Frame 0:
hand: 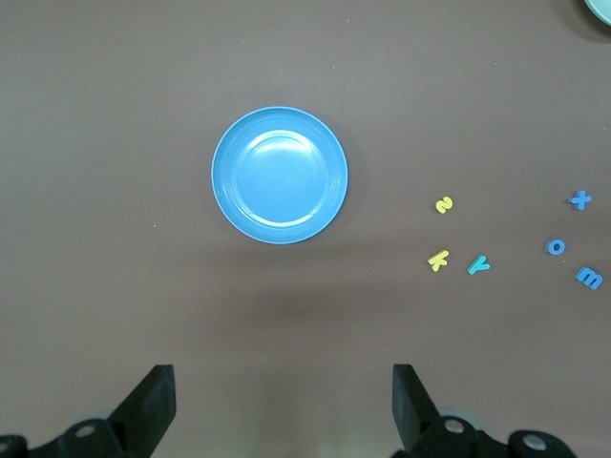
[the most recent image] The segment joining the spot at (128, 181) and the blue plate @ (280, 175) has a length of 233 mm.
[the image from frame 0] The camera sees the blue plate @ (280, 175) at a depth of 554 mm.
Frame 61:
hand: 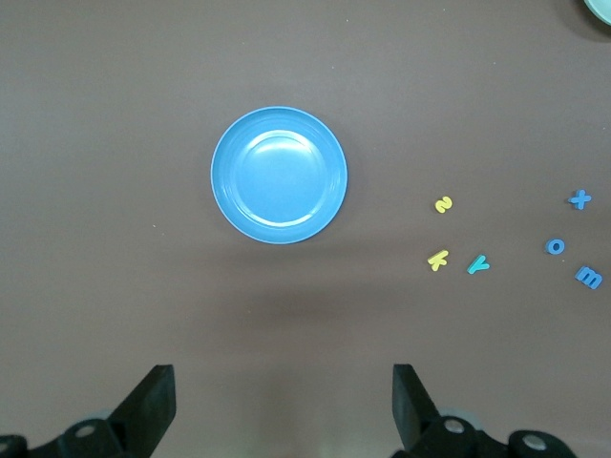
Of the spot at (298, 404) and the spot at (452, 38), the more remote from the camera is the spot at (298, 404).
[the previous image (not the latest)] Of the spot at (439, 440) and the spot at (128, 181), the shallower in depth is the spot at (439, 440).
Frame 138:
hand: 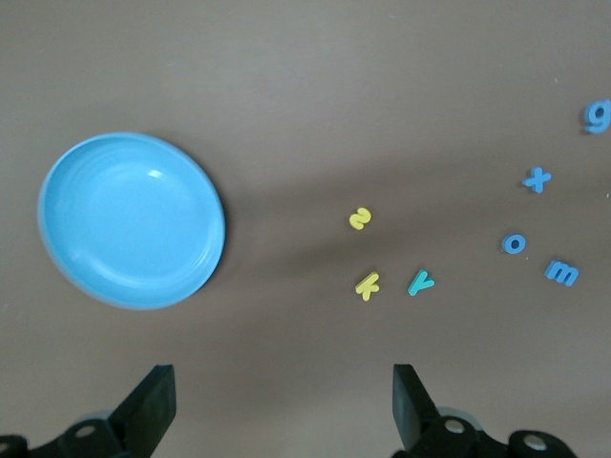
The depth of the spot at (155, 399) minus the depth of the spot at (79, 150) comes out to -252 mm.
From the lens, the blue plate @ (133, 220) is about 421 mm away.
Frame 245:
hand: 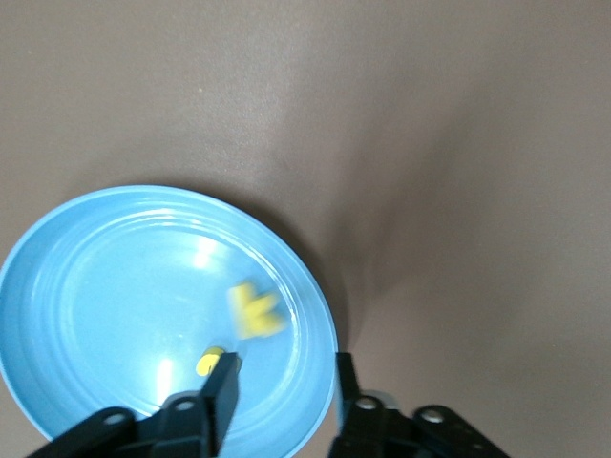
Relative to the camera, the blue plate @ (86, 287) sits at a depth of 221 mm.
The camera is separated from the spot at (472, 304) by 221 mm.
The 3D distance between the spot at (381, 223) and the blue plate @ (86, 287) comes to 180 mm.
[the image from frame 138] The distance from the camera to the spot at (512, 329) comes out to 481 mm.
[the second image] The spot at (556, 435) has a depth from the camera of 638 mm.
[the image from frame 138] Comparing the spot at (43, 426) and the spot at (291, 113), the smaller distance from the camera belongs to the spot at (291, 113).
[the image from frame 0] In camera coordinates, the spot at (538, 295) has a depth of 591 mm.
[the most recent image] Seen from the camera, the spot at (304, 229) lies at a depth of 212 mm.
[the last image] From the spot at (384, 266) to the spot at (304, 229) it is 52 mm.
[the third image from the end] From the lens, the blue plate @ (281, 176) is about 554 mm away.
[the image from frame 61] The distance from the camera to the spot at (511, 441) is 100 mm.
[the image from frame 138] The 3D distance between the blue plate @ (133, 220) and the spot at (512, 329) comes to 492 mm.
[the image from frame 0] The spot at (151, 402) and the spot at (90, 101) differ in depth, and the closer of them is the spot at (151, 402).
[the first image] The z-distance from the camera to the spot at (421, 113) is 540 mm.
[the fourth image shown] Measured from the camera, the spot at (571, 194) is 202 mm away.
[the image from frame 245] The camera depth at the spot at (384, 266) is 217 mm.
